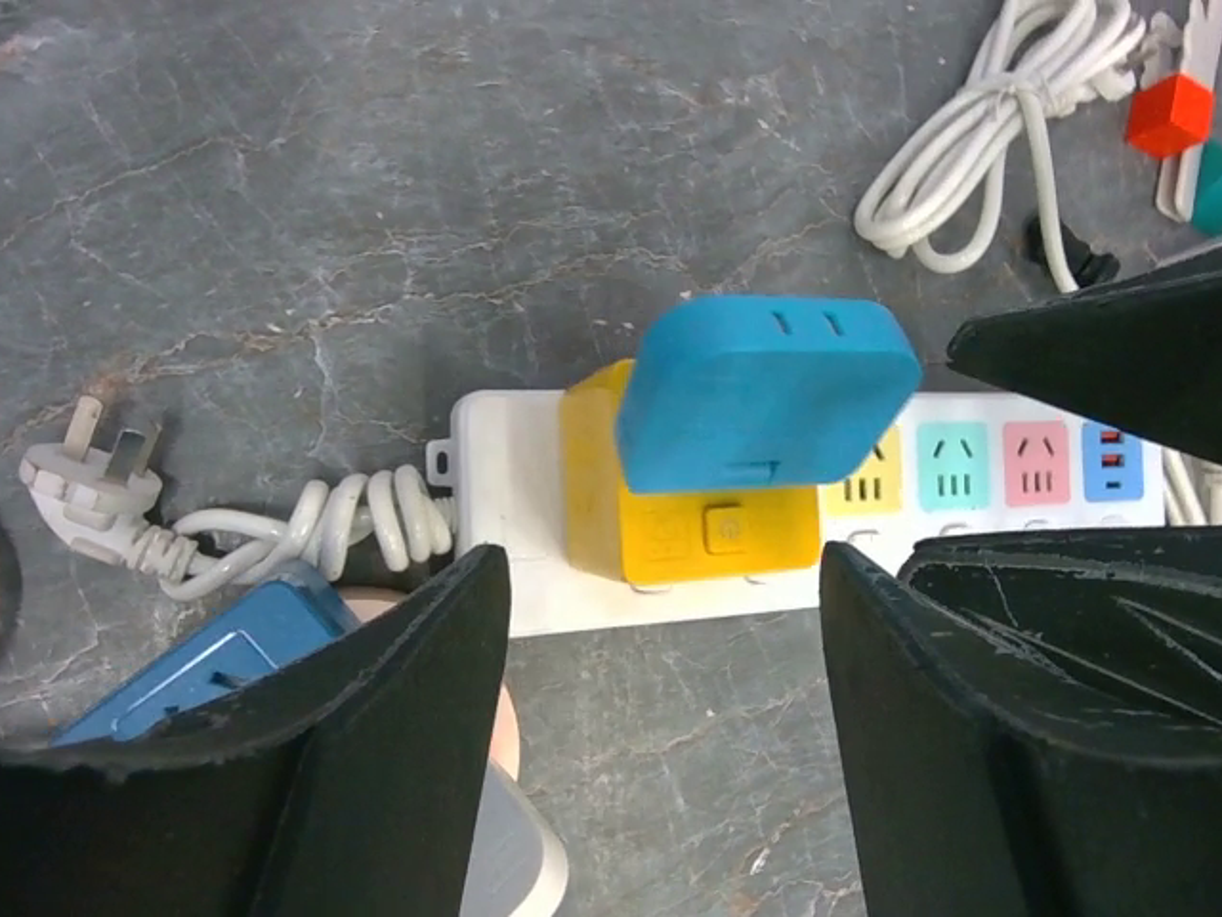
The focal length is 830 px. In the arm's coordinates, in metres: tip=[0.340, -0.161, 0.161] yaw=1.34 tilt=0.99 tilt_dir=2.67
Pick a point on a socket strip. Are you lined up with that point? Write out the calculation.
Socket strip: pixel (499, 467)
Spot straight below the gripper: (534, 545)
Gap right in the picture ≈ -0.011 m
Gap up in the picture ≈ 0.025 m
Picture right, in the arm's axes = (cos(yaw), sin(yaw)) = (cos(1.34), sin(1.34)) = (0.229, 0.973)
Picture up, in the arm's axes = (-sin(yaw), cos(yaw)) = (-0.973, 0.229)
Move = gap right · picture right + gap up · picture up = -0.011 · (0.229, 0.973) + 0.025 · (-0.973, 0.229) = (-0.027, -0.005) m
Target = tip + move = (0.340, -0.161) + (-0.027, -0.005) = (0.313, -0.166) m
Length of the move = √((-0.027)² + (-0.005)²) = 0.027 m
Lined up (within 0.02 m)? 0.027 ≥ 0.02, so no
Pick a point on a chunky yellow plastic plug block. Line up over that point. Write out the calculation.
Chunky yellow plastic plug block: pixel (650, 539)
Spot straight below the gripper: (534, 545)
Gap right in the picture ≈ 0.019 m
Gap up in the picture ≈ 0.003 m
Picture right, in the arm's axes = (cos(yaw), sin(yaw)) = (cos(1.34), sin(1.34)) = (0.229, 0.973)
Picture up, in the arm's axes = (-sin(yaw), cos(yaw)) = (-0.973, 0.229)
Move = gap right · picture right + gap up · picture up = 0.019 · (0.229, 0.973) + 0.003 · (-0.973, 0.229) = (0.001, 0.019) m
Target = tip + move = (0.340, -0.161) + (0.001, 0.019) = (0.341, -0.142) m
Length of the move = √(0.001² + 0.019²) = 0.019 m
Lined up already (within 0.02 m)? 0.019 < 0.02, so yes
